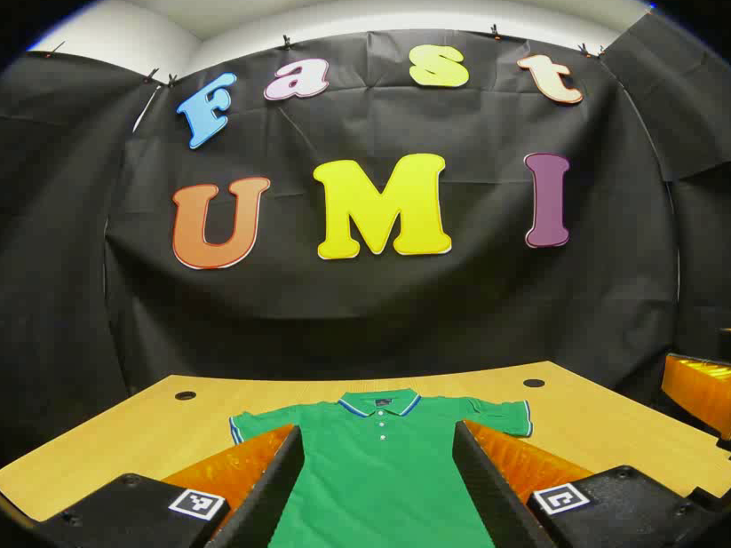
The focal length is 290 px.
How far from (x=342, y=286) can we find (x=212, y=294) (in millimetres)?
354

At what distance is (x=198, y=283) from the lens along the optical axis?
0.681 m

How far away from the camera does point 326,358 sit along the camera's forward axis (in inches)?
27.29

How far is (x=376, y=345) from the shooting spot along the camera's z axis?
691 mm

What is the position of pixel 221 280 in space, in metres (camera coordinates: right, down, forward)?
(-0.378, 0.012, 0.681)

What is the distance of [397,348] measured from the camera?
2.273 ft

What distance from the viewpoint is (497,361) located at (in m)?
0.684

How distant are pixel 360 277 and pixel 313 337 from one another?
20.8cm

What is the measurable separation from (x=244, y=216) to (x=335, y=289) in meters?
0.325

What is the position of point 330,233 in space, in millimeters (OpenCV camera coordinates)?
(-84, -114, 684)

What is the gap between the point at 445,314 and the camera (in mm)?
686

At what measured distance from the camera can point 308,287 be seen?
2.242 feet

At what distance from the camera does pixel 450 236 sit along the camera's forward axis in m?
0.672

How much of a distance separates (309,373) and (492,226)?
0.638m
